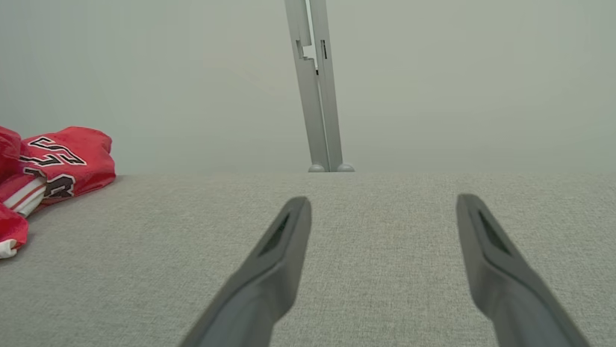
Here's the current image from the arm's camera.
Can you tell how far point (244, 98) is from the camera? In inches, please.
About 32.2 inches
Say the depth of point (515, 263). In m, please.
About 0.075 metres
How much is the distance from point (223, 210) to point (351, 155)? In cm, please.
About 42.9 centimetres
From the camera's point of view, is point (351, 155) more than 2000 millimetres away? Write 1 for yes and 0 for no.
0
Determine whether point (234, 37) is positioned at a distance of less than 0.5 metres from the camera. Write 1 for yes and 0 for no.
0
